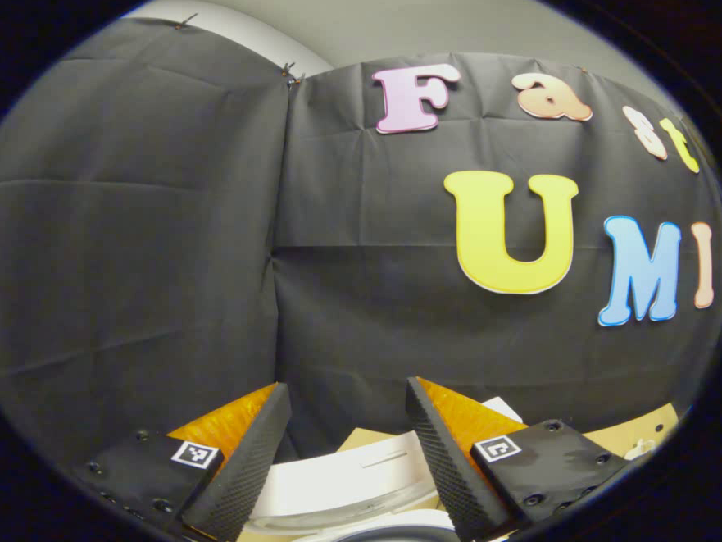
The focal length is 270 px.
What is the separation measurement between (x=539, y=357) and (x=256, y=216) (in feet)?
3.066

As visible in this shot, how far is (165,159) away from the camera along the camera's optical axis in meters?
0.464

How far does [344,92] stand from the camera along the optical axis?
0.767 metres

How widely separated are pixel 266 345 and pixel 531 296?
2.607 ft

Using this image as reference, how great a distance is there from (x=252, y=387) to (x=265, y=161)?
33.95 inches

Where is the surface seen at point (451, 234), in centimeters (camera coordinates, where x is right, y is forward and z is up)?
(22.3, 61.1, 10.2)

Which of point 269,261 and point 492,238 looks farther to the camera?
point 269,261

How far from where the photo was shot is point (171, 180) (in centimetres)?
49.3

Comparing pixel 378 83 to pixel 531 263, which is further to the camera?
pixel 378 83

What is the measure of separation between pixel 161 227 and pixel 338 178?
54.1 cm

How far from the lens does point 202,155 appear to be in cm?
56.2

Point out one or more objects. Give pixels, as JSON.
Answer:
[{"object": "dark inner pot", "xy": [388, 539]}, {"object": "white rice cooker", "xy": [339, 484]}]

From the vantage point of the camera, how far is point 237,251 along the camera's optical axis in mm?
702

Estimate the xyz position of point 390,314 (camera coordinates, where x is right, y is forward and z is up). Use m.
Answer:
(0.078, 0.672, -0.129)

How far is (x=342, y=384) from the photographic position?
2.392 ft

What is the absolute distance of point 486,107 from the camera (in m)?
0.552

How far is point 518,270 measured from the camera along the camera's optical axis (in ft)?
1.753

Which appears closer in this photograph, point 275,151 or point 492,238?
point 492,238
